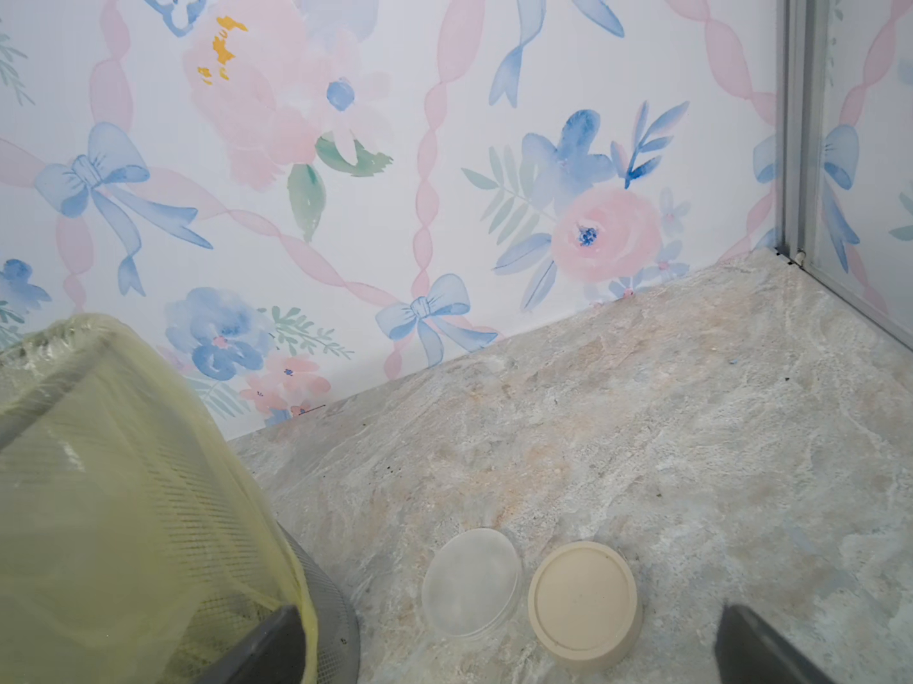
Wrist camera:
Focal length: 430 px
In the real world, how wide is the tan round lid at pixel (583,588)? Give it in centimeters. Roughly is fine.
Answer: 8 centimeters.
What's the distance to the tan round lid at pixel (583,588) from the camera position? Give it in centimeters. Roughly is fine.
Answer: 31 centimeters.
